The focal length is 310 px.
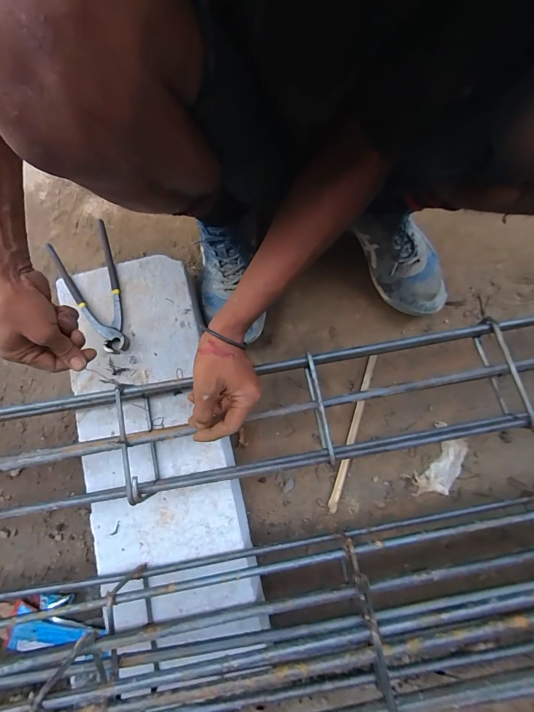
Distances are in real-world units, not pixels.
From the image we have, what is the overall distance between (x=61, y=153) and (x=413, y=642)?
486 mm

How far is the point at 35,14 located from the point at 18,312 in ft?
0.81

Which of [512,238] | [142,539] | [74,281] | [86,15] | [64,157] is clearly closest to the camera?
[86,15]

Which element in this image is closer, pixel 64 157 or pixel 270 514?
pixel 64 157

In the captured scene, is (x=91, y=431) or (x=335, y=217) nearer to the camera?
(x=335, y=217)

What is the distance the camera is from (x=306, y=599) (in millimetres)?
314

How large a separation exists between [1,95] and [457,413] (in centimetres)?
60.9

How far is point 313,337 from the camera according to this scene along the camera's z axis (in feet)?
1.78

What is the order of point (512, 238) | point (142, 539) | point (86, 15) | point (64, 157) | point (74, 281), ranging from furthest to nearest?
1. point (512, 238)
2. point (74, 281)
3. point (142, 539)
4. point (64, 157)
5. point (86, 15)

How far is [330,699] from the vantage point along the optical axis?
1.343 ft

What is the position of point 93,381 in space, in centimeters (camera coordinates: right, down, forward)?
(-25.3, 3.7, 45.3)

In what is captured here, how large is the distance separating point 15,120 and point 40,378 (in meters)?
0.50

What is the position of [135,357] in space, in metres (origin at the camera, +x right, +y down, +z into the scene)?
(-0.194, 0.002, 0.458)

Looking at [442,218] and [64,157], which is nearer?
[64,157]

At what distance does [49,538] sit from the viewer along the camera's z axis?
19.27 inches

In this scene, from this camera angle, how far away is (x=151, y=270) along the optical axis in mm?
482

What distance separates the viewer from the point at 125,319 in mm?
466

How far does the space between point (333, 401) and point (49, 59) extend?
0.36 m

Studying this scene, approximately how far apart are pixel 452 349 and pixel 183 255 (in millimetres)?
502

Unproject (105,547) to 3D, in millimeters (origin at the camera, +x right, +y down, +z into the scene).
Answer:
(-216, 256, 417)

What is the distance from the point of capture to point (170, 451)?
0.44 m

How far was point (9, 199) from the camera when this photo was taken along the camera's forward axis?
0.988 feet

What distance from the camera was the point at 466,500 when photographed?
0.48 m
